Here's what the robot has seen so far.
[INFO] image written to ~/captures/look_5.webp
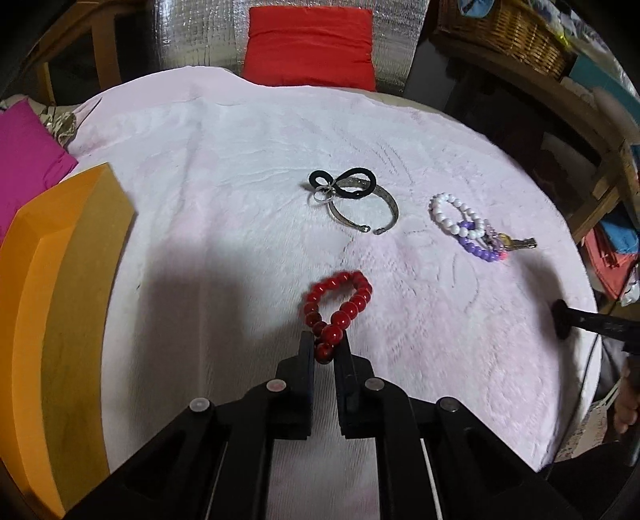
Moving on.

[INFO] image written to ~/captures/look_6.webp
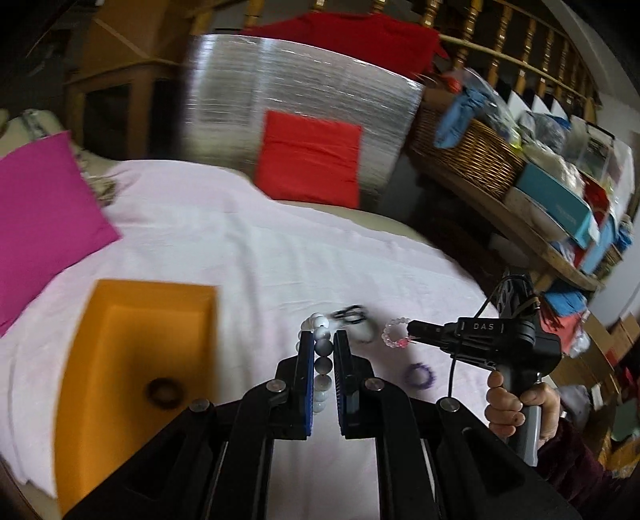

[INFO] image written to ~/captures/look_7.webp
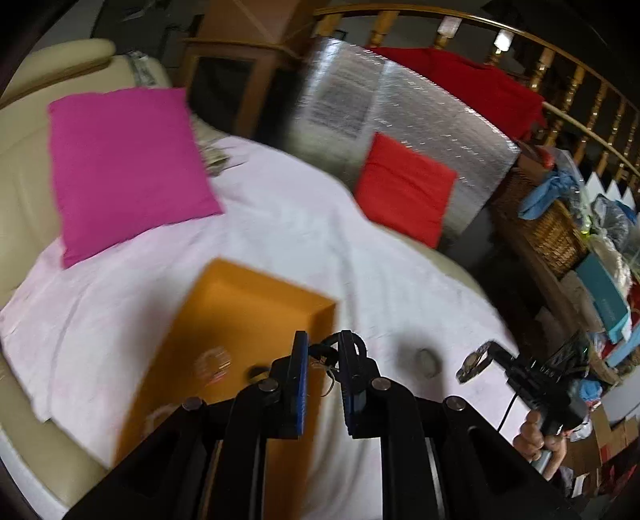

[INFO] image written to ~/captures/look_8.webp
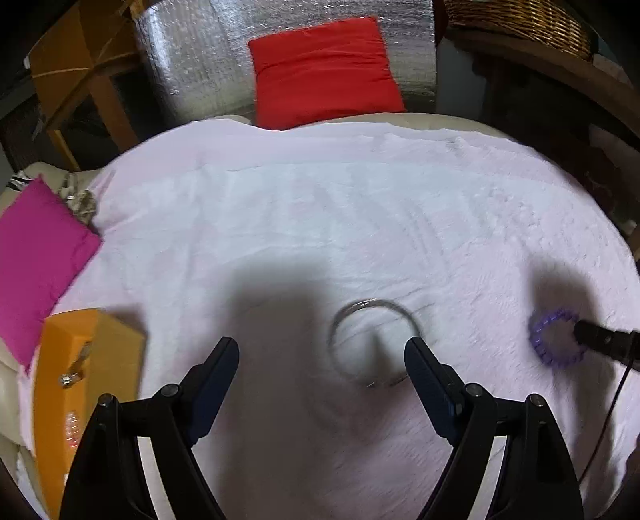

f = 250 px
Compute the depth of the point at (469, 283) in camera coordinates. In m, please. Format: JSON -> {"estimate_m": 0.172}
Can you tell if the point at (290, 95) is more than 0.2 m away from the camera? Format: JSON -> {"estimate": true}
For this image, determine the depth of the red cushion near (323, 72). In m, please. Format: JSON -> {"estimate_m": 0.484}
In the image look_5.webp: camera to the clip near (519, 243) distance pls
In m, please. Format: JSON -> {"estimate_m": 0.227}
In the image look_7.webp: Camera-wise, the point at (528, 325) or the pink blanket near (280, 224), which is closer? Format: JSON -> {"estimate": "pink blanket near (280, 224)"}
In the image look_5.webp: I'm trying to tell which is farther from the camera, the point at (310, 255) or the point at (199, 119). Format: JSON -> {"estimate": "point at (199, 119)"}
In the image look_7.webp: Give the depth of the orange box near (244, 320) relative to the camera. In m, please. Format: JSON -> {"estimate_m": 0.347}
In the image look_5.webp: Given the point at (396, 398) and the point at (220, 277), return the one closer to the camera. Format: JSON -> {"estimate": "point at (396, 398)"}
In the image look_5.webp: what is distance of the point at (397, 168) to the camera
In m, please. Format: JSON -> {"estimate_m": 0.254}
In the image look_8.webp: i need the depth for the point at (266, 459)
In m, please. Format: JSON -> {"estimate_m": 0.125}
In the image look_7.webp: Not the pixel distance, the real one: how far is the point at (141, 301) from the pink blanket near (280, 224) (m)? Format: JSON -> {"estimate_m": 0.369}
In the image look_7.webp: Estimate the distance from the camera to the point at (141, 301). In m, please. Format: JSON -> {"estimate_m": 0.302}
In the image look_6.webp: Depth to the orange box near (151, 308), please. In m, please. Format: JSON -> {"estimate_m": 0.299}
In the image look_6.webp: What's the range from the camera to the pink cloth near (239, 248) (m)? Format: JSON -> {"estimate_m": 0.478}
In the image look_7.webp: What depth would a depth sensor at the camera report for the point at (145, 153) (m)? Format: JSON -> {"estimate_m": 0.349}
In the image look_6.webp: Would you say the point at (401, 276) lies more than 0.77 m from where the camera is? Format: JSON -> {"estimate": false}
